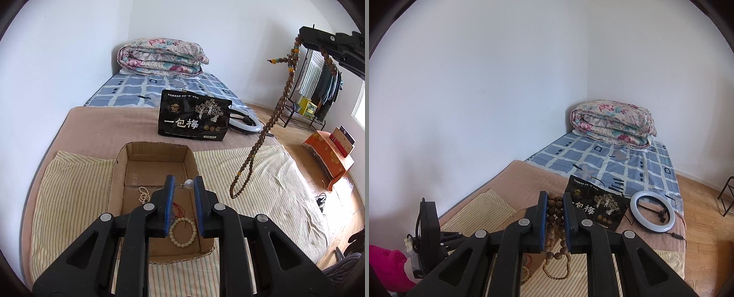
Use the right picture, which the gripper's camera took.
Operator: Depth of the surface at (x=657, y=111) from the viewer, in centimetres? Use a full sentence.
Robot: From the lens, the surface at (x=657, y=111) is about 111.9 centimetres away.
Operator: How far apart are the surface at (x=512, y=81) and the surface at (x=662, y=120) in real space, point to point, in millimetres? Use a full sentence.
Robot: The Euclidean distance from the surface at (x=512, y=81) to the surface at (x=662, y=120) measures 1475 millimetres.
